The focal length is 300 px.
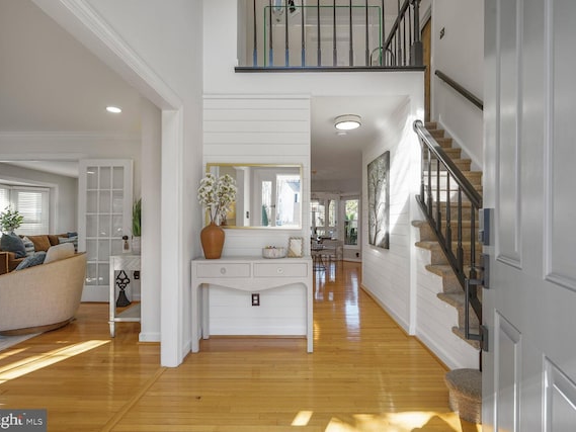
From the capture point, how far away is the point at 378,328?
11.0 feet

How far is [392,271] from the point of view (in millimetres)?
3684

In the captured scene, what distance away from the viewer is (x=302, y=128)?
310 centimetres

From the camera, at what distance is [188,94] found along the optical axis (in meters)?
2.79

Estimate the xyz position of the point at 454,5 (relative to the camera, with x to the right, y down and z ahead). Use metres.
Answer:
(1.95, -2.47, 3.46)

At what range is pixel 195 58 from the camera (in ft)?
9.73

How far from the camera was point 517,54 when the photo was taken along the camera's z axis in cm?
82

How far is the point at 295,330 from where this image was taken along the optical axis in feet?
10.3

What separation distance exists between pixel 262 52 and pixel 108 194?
3299mm

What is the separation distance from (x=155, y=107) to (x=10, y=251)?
18.2 ft

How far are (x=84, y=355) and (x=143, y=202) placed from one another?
4.87ft

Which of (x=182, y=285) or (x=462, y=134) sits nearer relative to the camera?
(x=182, y=285)

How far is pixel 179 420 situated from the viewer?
1910 mm

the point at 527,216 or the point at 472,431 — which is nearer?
the point at 527,216

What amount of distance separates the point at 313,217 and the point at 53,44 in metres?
7.72

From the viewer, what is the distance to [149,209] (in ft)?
10.1

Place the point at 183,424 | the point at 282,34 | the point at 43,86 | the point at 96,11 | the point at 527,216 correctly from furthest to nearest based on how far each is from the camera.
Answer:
the point at 282,34
the point at 43,86
the point at 183,424
the point at 96,11
the point at 527,216

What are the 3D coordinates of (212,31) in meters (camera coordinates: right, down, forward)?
(-0.78, -1.90, 3.15)

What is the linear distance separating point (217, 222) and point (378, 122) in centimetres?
240

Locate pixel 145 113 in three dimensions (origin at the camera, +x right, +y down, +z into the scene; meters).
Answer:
(-1.42, -1.03, 3.09)

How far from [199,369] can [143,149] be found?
215 centimetres

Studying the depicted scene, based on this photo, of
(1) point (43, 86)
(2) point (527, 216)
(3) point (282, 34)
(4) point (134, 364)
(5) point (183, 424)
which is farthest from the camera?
(3) point (282, 34)

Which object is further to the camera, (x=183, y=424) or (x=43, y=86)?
(x=43, y=86)
